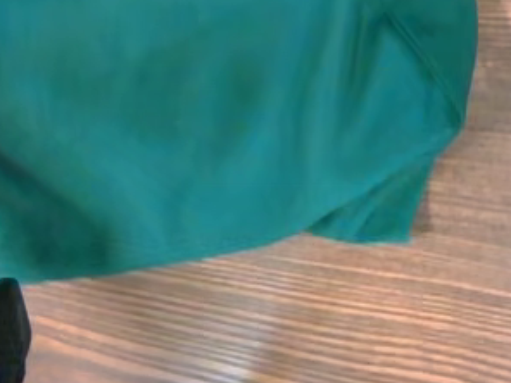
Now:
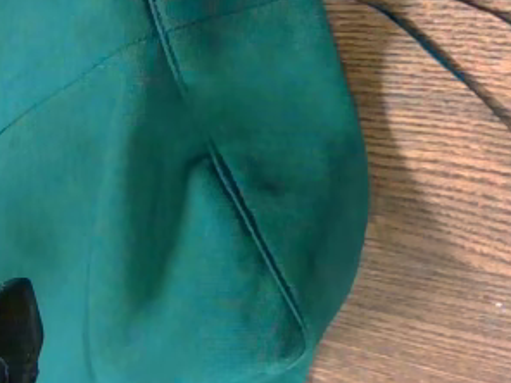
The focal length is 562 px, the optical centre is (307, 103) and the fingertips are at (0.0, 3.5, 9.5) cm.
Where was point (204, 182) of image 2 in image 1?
[392, 30]
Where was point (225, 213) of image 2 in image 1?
[407, 47]
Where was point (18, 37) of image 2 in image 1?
out of view
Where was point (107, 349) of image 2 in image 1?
[327, 147]
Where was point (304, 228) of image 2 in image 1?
[451, 54]
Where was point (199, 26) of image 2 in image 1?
out of view
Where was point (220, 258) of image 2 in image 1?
[405, 75]
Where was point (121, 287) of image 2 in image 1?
[338, 101]
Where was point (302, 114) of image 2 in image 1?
out of view
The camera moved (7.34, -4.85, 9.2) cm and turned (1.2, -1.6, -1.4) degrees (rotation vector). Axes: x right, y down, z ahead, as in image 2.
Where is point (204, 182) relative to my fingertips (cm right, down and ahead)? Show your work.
Match in image 1: (392, 30)
Lens distortion: small
With the camera's turn undone = (392, 30) rotated by (-1.2, 1.6, 1.4) degrees = (410, 44)
Disparity in x = 410 - 204 = 206 px
Pixels from centre = 410 - 307 = 103 px
Depth = (focal length * move right - pixels from centre * move ahead) / disparity = (562 * 7.34 - 103 * 9.2) / 206 = (4125.08 - 947.6) / 206 = 3177.48 / 206 = 15.4 cm
Right of the camera = (x - centre x) * depth / focal length = (204 - 307) * 15.4 / 562 = -2.8 cm
Down from the camera = (y - centre y) * depth / focal length = (182 - 103) * 15.4 / 562 = 2.2 cm
From the fingertips = (right, down, depth) - fingertips = (-2.8, 2.2, 15.4) - (0.0, 3.5, 9.5) = (-2.8, -1.3, 5.9) cm
If I closed now, would that point be between the fingertips? no
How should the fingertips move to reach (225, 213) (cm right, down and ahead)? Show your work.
Match in image 1: (407, 47)
Lens distortion: small
With the camera's turn undone = (407, 47) rotated by (-1.2, 1.6, 1.4) degrees = (424, 61)
Disparity in x = 424 - 225 = 199 px
Pixels from centre = 424 - 307 = 117 px
Depth = (focal length * move right - pixels from centre * move ahead) / disparity = (562 * 7.34 - 117 * 9.2) / 199 = (4125.08 - 1076.4) / 199 = 3048.68 / 199 = 15.3 cm
Right of the camera = (x - centre x) * depth / focal length = (225 - 307) * 15.3 / 562 = -2.2 cm
Down from the camera = (y - centre y) * depth / focal length = (213 - 103) * 15.3 / 562 = 3.0 cm
From the fingertips = (right, down, depth) - fingertips = (-2.2, 3.0, 15.3) - (0.0, 3.5, 9.5) = (-2.2, -0.5, 5.8) cm
If I closed now, would that point be between the fingertips? no
